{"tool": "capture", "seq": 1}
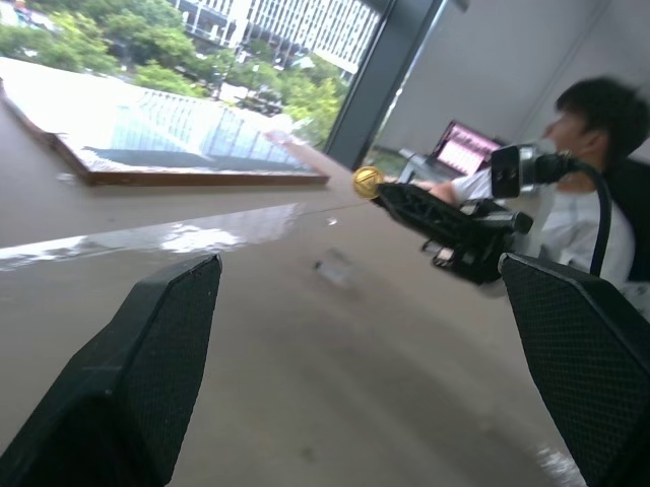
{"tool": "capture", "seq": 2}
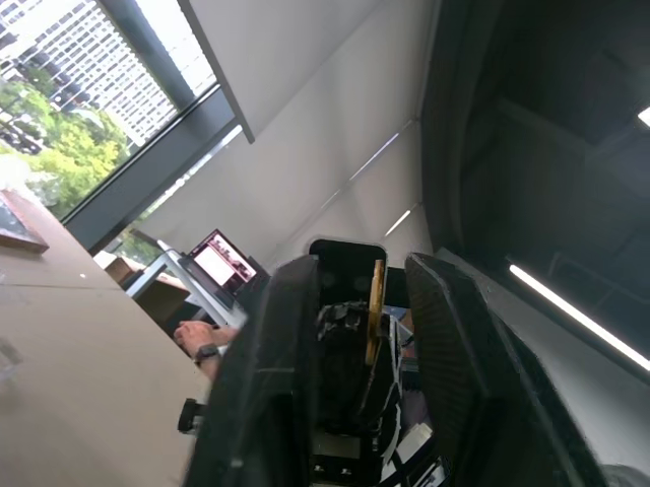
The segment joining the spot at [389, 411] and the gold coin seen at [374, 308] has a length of 0.04 metres.
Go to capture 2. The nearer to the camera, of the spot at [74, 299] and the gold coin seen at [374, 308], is the gold coin seen at [374, 308].
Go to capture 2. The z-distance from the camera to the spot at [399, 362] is 0.14 metres.
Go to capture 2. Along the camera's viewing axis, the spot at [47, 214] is 0.80 metres out.
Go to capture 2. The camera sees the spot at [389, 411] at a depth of 0.13 metres.
